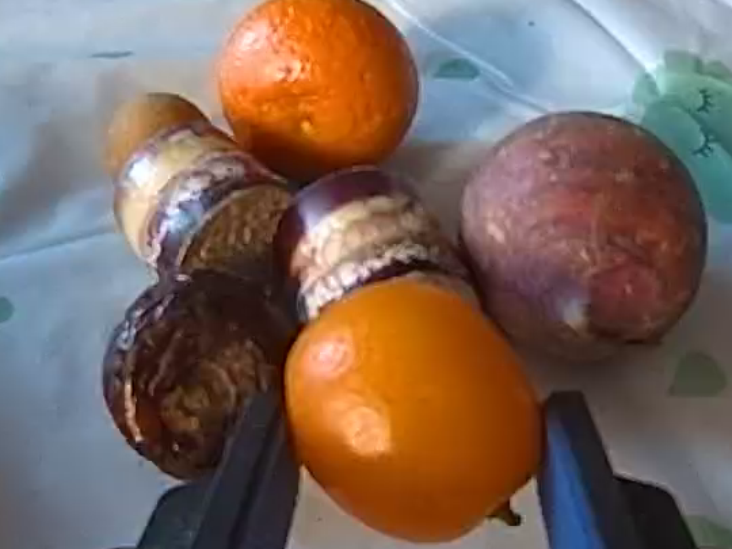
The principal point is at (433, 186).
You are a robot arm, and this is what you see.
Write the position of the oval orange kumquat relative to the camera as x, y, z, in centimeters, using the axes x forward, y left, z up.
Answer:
(10.4, 0.1, -2.6)
